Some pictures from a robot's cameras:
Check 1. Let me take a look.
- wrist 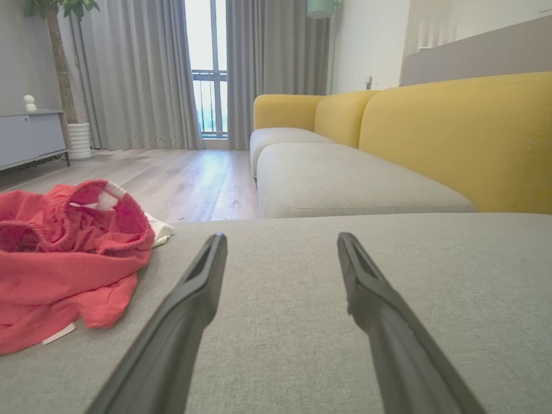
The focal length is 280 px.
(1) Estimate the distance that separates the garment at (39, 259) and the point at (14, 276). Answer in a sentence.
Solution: The 3D distance between the garment at (39, 259) and the point at (14, 276) comes to 2.9 cm.
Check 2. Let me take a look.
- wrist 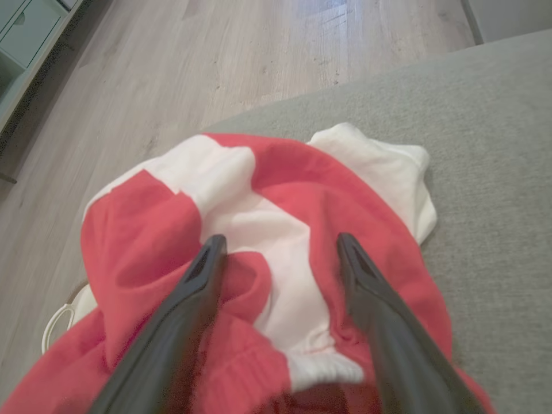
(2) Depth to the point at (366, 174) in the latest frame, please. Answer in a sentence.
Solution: The image puts the point at (366, 174) in the latest frame at a depth of 14.0 cm.
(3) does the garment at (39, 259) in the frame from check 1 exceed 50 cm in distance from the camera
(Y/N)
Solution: N
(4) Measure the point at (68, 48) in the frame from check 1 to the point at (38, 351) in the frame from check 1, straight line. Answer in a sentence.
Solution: The point at (68, 48) in the frame from check 1 and the point at (38, 351) in the frame from check 1 are 411.9 cm apart.
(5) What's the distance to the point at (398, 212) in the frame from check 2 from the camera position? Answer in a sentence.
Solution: The point at (398, 212) in the frame from check 2 lies at roughly 12.9 cm from the camera.
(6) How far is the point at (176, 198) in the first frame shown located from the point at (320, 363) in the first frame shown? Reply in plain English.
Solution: Straight-line distance, the point at (176, 198) in the first frame shown to the point at (320, 363) in the first frame shown: 175.3 cm.
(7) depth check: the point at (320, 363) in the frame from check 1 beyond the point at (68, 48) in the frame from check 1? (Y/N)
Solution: N
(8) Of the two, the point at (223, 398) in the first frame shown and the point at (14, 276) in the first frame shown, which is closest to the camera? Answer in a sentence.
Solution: Comparing the point at (223, 398) in the first frame shown and the point at (14, 276) in the first frame shown, the smaller distance from the camera belongs to the point at (223, 398) in the first frame shown.
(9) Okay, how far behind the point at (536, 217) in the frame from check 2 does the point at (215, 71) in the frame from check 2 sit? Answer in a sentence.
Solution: Along the optical axis, the point at (215, 71) in the frame from check 2 lies beyond the point at (536, 217) in the frame from check 2 by 87.3 cm.
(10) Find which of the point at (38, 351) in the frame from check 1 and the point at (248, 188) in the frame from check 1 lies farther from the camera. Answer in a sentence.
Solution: For the point at (38, 351) in the frame from check 1 versus the point at (248, 188) in the frame from check 1, the deeper object is the point at (248, 188) in the frame from check 1.
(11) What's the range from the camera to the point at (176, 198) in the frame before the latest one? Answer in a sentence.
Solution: The point at (176, 198) in the frame before the latest one sits 181.8 cm from the camera.
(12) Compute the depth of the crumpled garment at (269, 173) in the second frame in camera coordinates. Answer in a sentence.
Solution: From the look of it, the crumpled garment at (269, 173) in the second frame is 12.4 cm from the camera.
